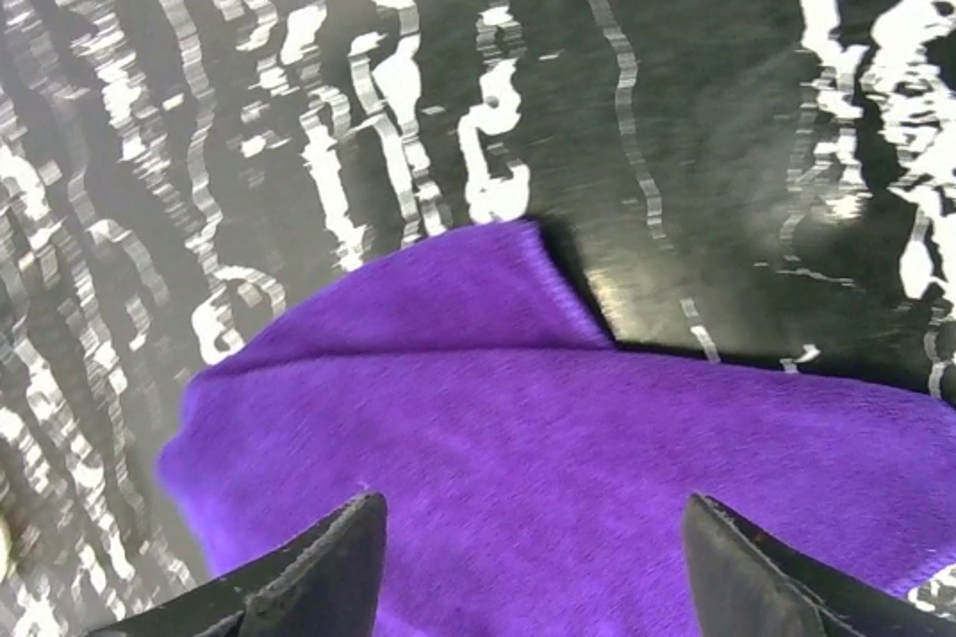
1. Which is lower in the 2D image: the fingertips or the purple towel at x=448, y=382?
the fingertips
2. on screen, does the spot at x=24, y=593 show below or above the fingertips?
below
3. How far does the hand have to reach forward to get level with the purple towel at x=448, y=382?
10.7 cm
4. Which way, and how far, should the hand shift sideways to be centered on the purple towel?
left 3.4 cm
